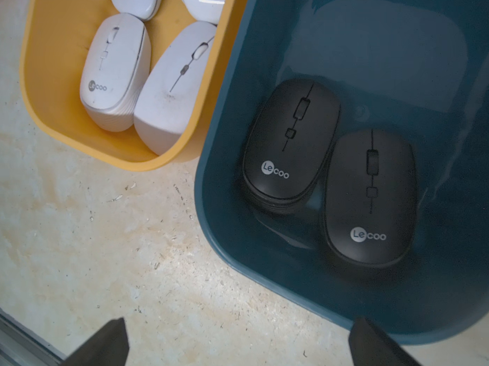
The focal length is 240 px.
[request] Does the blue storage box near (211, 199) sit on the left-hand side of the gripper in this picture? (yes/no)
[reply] Yes
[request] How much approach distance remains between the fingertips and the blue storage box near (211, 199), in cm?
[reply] ~6.9 centimetres
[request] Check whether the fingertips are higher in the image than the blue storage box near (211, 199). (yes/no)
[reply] No
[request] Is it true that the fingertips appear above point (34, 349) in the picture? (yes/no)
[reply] Yes
